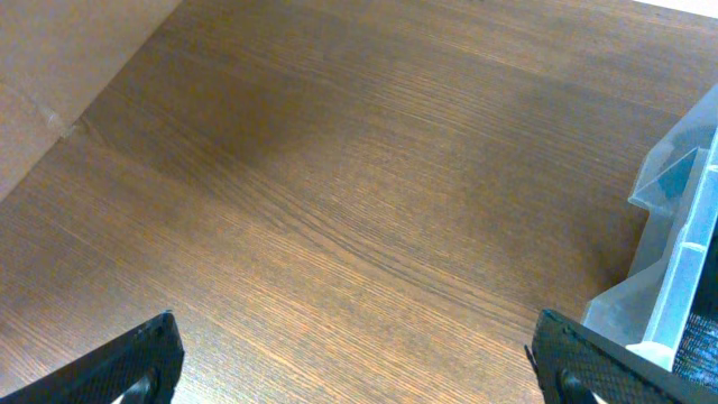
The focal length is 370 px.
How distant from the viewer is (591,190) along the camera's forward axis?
13.53 inches

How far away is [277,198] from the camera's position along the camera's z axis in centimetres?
37.3

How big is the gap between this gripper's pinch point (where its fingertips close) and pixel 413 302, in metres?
0.24

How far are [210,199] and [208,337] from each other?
13.8 centimetres

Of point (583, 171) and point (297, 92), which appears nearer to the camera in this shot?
point (583, 171)

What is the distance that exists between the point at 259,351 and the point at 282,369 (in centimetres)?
2.5

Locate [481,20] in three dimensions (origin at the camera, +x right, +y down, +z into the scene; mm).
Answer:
(148, -222, 442)

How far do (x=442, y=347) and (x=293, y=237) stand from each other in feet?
0.55

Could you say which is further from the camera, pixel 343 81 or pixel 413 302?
pixel 343 81

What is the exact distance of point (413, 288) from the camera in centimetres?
32.4

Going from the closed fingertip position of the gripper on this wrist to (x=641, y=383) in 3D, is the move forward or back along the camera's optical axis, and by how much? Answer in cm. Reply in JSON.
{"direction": "back", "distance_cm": 3.5}

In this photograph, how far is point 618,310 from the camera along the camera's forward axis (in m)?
0.24

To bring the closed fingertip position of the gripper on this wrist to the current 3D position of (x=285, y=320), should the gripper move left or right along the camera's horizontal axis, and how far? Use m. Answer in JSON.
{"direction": "left", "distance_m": 0.066}

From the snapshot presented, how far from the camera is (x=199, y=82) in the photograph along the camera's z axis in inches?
17.59

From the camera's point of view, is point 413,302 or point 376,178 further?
point 376,178

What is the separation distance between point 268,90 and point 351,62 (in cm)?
10.4

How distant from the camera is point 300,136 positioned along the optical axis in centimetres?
40.1

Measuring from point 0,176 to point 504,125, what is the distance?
1.805ft

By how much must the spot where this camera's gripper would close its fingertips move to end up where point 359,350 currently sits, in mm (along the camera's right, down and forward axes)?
(0, 92, 213)

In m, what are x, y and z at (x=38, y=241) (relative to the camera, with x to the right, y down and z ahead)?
(-0.340, 0.041, 0.380)

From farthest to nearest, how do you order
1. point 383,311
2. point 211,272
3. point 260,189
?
point 260,189 → point 211,272 → point 383,311

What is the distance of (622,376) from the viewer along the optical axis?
0.06 m

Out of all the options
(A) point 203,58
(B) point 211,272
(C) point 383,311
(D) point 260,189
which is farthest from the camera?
(A) point 203,58

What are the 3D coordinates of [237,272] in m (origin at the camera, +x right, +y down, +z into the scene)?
(-0.118, 0.066, 0.346)

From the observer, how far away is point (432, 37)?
0.44 m

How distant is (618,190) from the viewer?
0.34 meters

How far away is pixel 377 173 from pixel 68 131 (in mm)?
378
